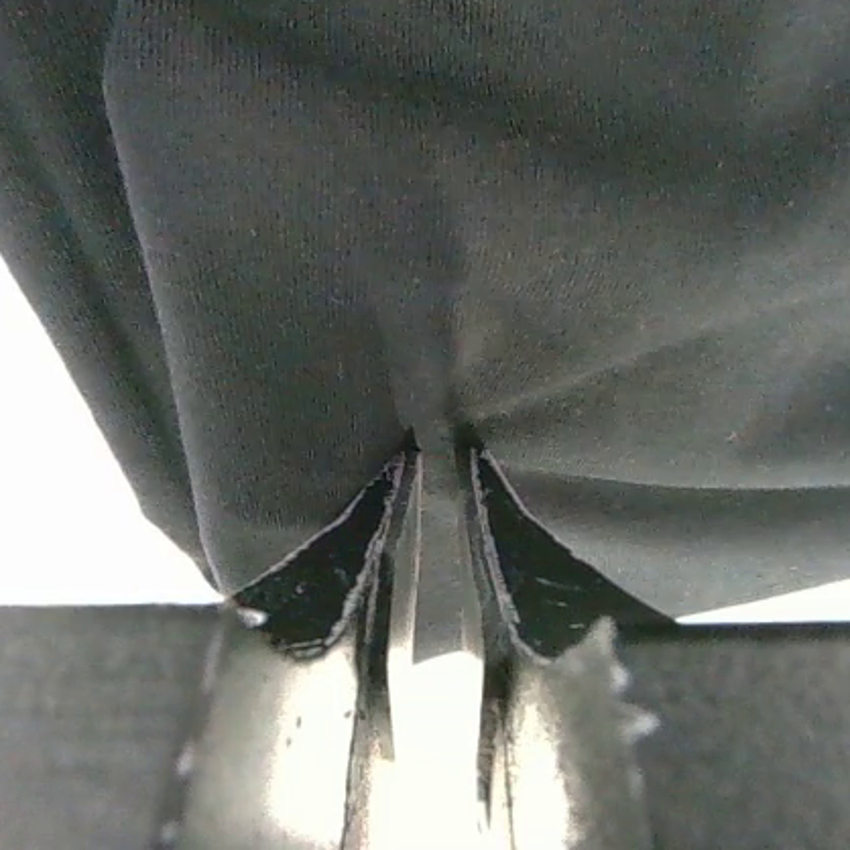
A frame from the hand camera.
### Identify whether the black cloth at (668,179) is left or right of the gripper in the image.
Right

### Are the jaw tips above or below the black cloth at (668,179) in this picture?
Below

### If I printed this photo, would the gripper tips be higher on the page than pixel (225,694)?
Yes

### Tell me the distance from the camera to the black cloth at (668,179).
Approximately 10.1cm

